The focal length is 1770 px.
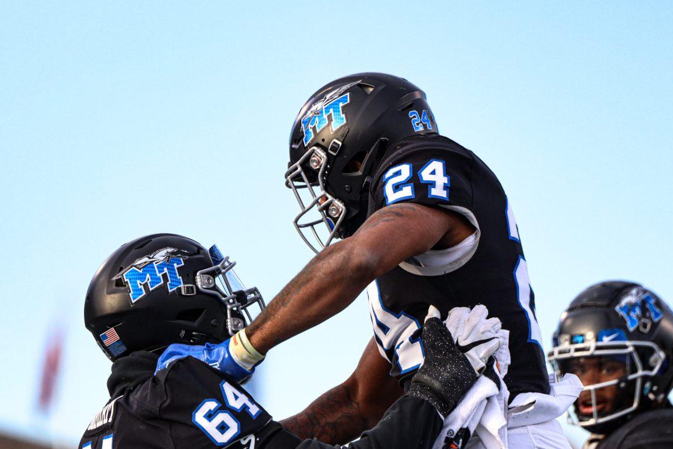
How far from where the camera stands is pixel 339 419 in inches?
398

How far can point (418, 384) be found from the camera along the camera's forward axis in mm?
7225

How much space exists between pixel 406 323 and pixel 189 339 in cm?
105

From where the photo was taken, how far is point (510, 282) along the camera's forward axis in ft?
25.7

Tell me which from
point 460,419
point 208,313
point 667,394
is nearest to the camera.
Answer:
point 460,419

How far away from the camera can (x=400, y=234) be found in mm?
7032

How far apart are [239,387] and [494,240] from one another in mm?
1351

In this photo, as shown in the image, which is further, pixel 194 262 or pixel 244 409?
pixel 194 262

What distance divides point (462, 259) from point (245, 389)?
1137 mm

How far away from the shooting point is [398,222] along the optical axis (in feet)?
23.3

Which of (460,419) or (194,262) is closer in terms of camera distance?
(460,419)

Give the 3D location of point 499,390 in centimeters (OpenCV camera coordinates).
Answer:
(67, 68, 729)

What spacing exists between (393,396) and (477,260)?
241 cm

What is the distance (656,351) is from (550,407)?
5118 mm

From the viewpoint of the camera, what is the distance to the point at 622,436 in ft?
37.9

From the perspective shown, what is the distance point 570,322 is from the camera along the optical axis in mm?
13189

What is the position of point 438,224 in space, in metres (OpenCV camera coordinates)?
(0.42, 0.00, 7.33)

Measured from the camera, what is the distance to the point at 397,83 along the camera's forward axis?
9331 mm

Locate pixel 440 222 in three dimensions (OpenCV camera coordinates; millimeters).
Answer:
(430, -9, 7360)

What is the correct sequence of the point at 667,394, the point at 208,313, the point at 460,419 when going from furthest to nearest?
the point at 667,394, the point at 208,313, the point at 460,419

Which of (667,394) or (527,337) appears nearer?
(527,337)

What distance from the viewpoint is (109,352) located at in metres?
8.46

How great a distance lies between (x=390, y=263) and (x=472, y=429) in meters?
0.78
